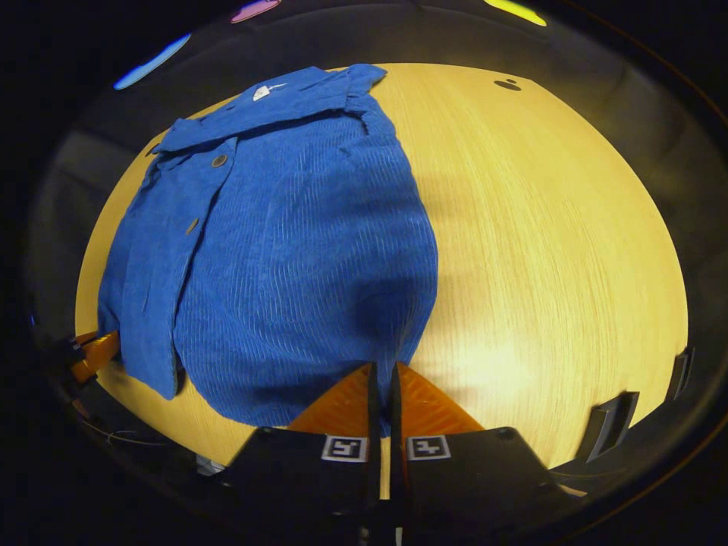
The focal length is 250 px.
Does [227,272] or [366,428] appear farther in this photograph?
[227,272]

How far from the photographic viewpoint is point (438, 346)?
5.42 inches

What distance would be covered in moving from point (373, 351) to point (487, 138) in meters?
0.260

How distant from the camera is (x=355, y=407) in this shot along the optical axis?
0.095m

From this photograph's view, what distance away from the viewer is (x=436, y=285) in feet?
0.483

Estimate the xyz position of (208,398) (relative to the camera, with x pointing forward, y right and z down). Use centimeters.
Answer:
(13.2, -12.1, 10.5)

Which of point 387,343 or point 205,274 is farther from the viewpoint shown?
point 205,274

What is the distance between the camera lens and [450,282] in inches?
5.92

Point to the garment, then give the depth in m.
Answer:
(289, 250), 0.164 m

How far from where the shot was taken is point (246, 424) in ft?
0.424

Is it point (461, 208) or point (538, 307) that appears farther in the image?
point (461, 208)

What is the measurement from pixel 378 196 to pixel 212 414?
0.242 meters

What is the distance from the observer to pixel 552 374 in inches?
4.51

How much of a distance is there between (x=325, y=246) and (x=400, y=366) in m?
0.098

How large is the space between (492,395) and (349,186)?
0.194m

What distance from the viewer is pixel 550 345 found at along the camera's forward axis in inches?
4.82

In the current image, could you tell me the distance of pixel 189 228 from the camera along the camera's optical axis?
0.603 ft

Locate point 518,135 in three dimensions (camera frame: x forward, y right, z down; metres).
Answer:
(0.199, 0.177, -0.188)
